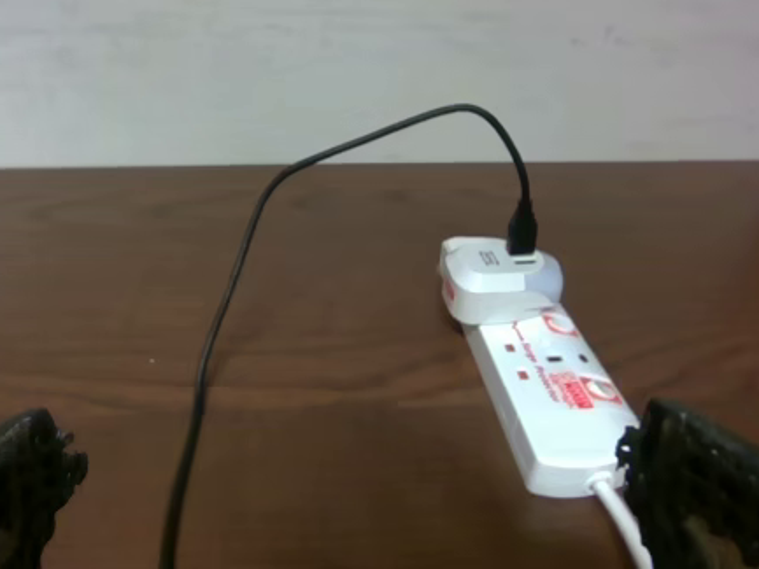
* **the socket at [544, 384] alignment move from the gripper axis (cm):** right by 11.0; down by 12.0
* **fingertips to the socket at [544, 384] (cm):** 24.0
